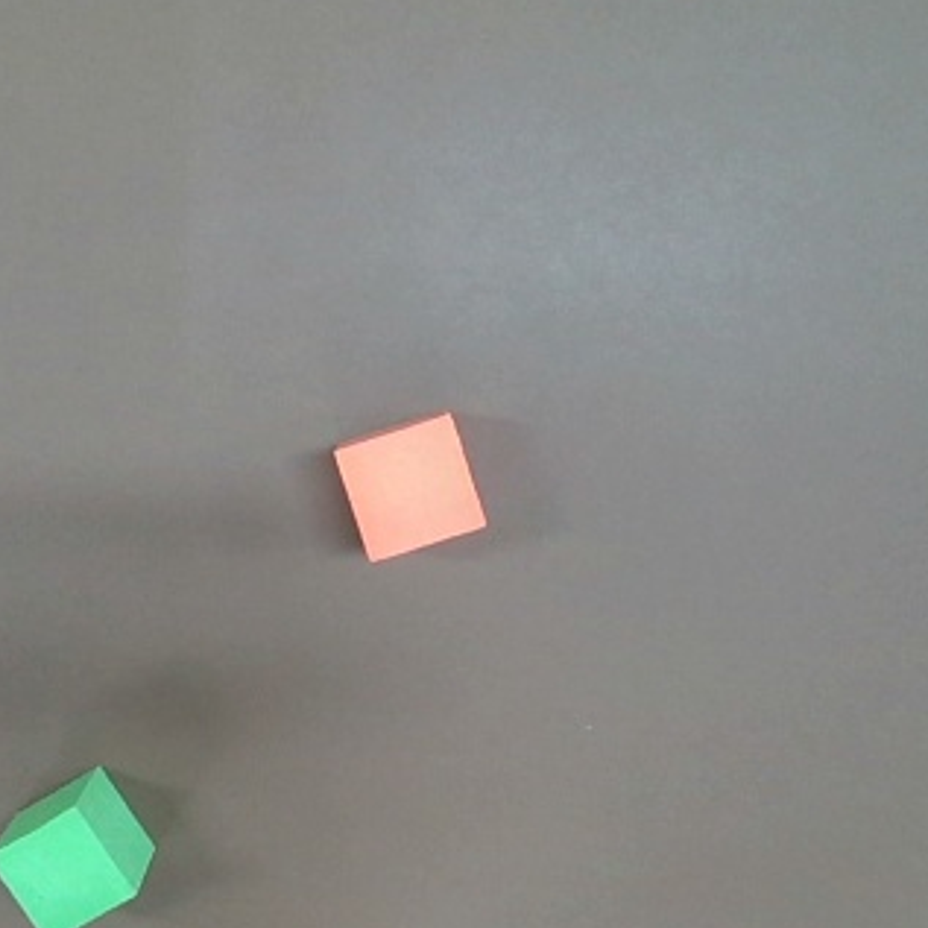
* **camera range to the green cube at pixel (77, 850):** 24.1 inches
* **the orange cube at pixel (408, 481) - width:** 2.4 inches
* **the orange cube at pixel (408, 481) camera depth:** 22.4 inches
